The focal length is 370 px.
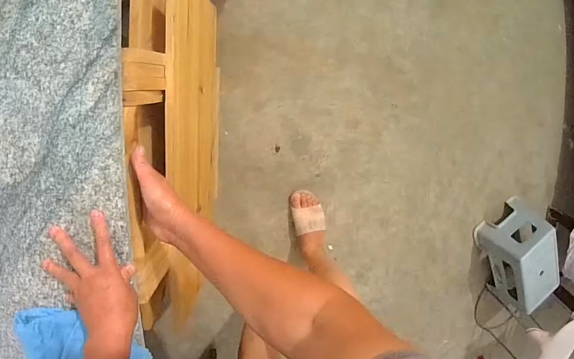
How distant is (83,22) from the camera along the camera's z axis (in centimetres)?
35.6

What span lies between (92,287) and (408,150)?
102.6cm

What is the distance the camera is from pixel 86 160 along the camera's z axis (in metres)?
0.40

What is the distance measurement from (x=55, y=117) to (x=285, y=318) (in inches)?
13.86

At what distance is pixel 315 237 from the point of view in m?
1.08

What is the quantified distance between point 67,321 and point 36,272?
0.280ft

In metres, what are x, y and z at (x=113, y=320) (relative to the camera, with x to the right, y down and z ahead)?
(-0.189, 0.153, 0.353)

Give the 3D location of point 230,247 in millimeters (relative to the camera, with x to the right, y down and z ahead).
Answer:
(-62, 74, 396)

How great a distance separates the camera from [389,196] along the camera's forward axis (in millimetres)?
1202

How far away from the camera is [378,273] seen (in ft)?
4.19

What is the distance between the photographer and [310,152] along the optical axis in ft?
3.58

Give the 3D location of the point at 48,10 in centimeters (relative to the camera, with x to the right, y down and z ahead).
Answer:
(-26.5, -21.9, 34.0)

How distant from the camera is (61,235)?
0.40m

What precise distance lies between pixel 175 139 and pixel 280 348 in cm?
38.7

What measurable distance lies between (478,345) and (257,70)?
157.7 cm

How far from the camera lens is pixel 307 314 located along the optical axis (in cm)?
33.8

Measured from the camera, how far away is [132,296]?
0.40 metres

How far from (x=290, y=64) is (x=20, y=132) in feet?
2.54
